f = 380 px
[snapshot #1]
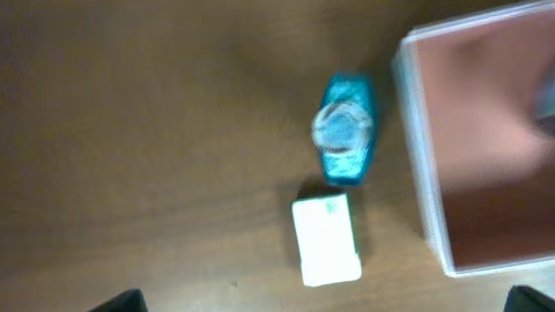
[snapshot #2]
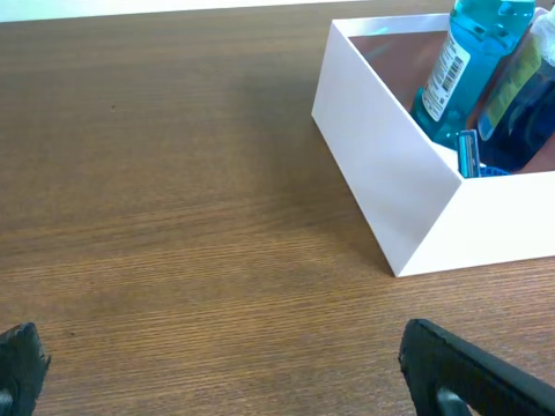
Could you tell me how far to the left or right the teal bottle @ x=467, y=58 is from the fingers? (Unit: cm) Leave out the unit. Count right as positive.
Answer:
17.0
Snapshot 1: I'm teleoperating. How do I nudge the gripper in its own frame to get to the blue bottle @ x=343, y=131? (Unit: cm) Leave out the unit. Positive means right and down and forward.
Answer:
0.7, -0.1, 13.2
